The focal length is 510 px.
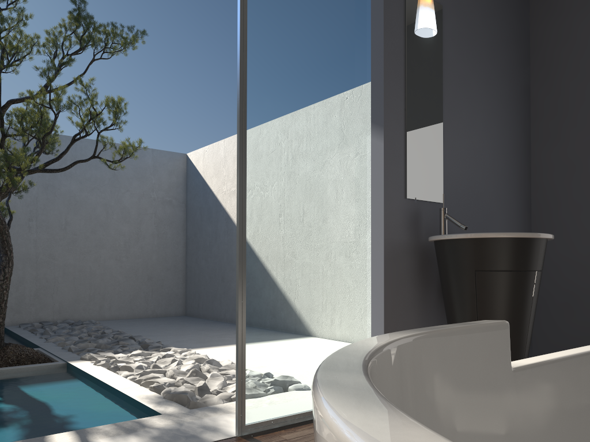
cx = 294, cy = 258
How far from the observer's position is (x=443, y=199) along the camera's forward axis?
3057 millimetres

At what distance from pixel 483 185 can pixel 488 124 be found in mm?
441

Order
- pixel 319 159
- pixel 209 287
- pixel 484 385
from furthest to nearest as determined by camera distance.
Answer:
1. pixel 209 287
2. pixel 319 159
3. pixel 484 385

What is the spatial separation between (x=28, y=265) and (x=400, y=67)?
6151mm

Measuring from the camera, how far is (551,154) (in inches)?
150

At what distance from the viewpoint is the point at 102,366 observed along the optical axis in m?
4.12

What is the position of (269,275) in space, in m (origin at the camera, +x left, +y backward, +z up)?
(0.13, -2.55, -0.09)

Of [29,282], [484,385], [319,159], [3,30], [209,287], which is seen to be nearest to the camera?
[484,385]

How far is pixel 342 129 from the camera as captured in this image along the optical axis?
2.87m

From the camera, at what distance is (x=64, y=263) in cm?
745

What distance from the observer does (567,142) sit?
3.73m

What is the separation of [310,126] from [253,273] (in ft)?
2.83

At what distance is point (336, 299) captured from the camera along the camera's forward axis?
9.28 feet

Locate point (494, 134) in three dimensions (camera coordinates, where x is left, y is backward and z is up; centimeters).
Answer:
(-142, -362, 88)

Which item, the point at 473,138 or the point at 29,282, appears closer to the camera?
the point at 473,138

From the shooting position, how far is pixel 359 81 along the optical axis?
2964mm

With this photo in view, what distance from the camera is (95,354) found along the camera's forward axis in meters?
4.55

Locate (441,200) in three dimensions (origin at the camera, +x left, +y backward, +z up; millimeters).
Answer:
(-922, -3216, 362)

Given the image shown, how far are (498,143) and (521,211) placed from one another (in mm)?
564

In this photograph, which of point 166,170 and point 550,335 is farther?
point 166,170

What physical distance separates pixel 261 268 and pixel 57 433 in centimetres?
135

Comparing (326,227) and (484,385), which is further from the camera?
(326,227)

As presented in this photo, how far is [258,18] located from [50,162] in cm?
236
